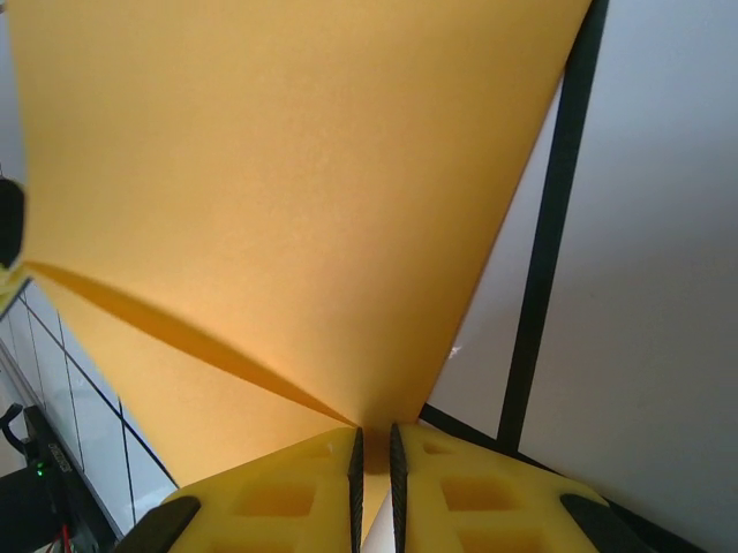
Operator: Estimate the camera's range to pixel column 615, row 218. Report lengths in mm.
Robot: 60 mm
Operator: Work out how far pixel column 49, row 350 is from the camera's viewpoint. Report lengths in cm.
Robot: 33.7 cm
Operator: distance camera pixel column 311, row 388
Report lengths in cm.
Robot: 10.8 cm
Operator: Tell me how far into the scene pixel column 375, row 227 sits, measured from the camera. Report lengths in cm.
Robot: 8.6 cm
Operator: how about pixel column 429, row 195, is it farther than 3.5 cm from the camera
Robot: Yep
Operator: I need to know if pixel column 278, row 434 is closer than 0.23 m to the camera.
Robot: Yep
